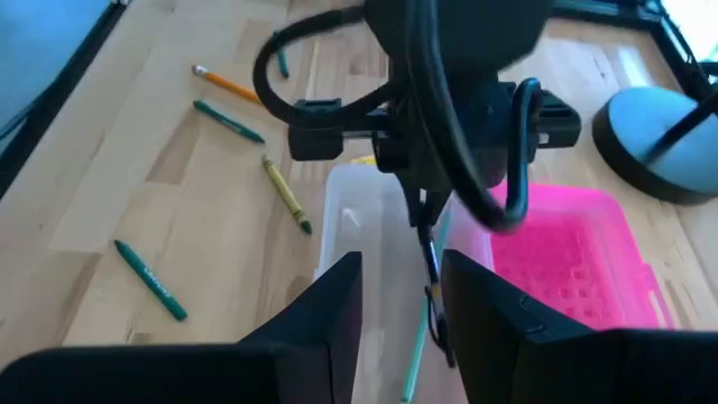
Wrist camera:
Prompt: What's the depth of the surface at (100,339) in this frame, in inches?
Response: That's 9.8 in.

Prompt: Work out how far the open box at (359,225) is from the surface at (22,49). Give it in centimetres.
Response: They're about 39.5 cm apart.

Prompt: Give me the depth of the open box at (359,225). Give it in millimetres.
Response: It's 319 mm away.

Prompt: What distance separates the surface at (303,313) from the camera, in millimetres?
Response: Depth: 67 mm.

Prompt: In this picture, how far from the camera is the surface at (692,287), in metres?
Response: Close to 0.329 m.

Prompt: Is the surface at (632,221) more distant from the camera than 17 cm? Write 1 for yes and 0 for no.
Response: 1

